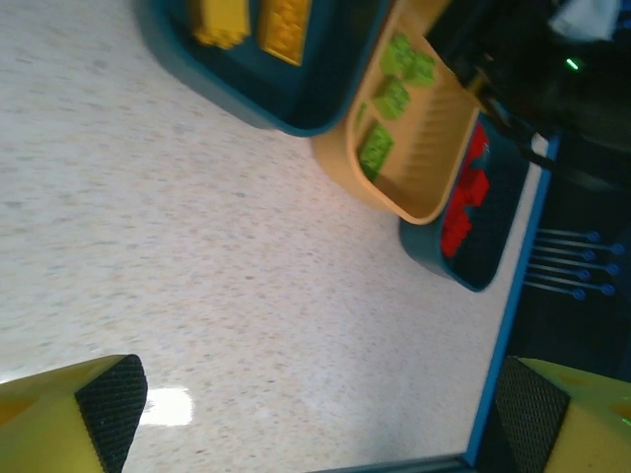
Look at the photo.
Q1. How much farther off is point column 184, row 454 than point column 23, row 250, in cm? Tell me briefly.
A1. Around 8.8 centimetres deeper.

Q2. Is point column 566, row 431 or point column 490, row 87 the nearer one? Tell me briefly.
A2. Point column 566, row 431, by the look of it.

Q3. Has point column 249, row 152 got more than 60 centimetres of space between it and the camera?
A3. no

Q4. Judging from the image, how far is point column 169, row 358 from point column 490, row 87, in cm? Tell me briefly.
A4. 32.2 centimetres or so.

